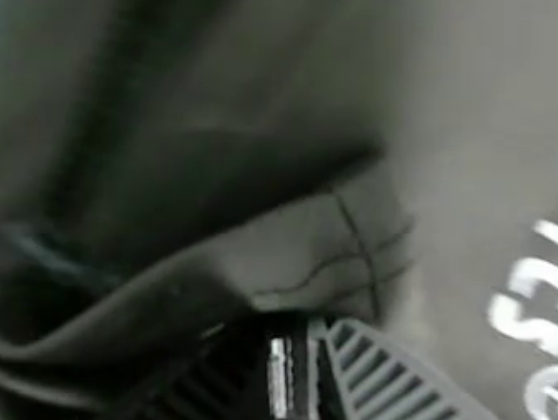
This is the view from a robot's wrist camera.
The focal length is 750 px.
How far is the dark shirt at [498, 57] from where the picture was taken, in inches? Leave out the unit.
5.1
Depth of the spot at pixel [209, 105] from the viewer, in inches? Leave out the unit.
5.2
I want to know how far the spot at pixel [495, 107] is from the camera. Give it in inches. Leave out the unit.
5.2
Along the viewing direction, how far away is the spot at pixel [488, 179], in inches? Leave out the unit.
5.4
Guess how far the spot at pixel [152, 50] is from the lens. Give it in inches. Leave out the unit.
5.1
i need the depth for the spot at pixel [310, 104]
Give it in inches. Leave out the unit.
5.2
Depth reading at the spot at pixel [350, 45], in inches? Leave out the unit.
5.0
